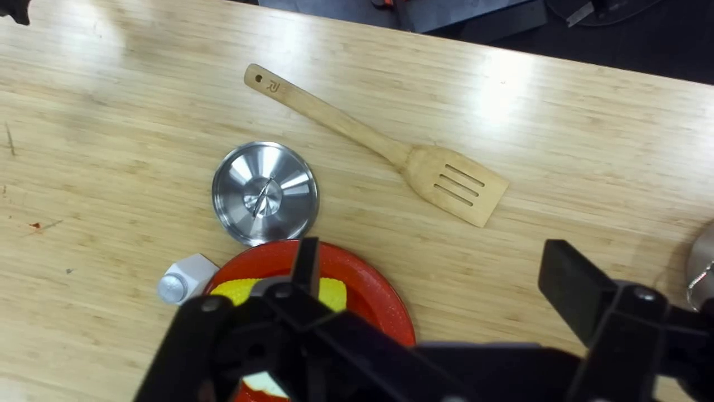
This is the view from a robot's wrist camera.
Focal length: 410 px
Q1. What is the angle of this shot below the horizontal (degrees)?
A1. roughly 80 deg

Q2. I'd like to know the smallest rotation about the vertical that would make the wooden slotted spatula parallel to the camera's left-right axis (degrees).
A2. roughly 28 deg

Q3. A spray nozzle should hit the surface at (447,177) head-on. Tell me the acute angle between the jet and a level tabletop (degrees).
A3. roughly 86 deg

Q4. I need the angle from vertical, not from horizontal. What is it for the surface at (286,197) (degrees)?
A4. roughly 88 deg

